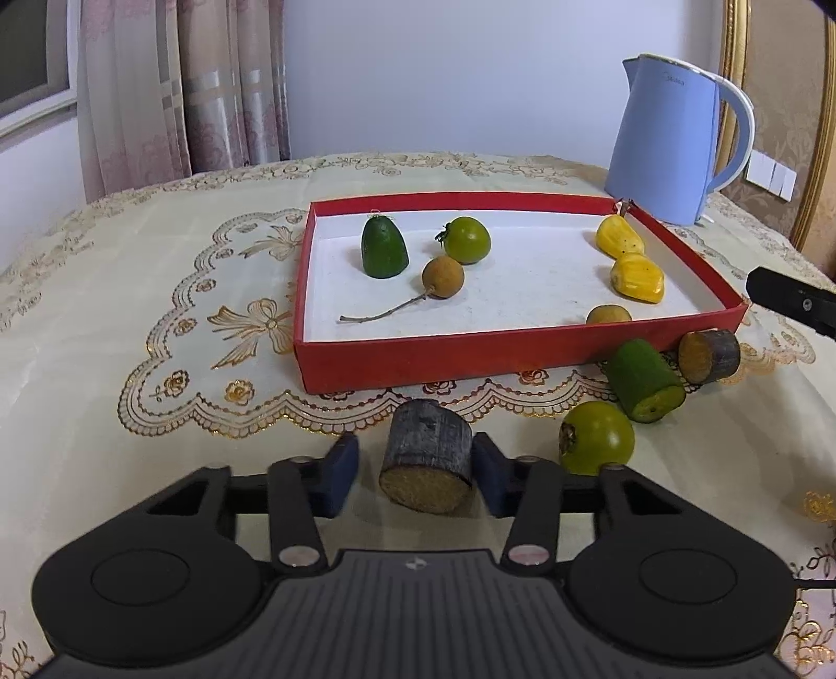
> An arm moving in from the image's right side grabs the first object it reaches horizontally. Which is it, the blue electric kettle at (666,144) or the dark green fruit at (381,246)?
the blue electric kettle
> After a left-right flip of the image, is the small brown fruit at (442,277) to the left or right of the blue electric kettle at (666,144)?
right
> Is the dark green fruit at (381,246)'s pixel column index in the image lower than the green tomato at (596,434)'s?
yes
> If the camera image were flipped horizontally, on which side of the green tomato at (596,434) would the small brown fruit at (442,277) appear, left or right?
right
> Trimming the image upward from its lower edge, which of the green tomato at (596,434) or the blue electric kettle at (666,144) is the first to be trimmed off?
the green tomato
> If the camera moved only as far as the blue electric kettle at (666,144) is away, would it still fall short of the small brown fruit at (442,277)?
no
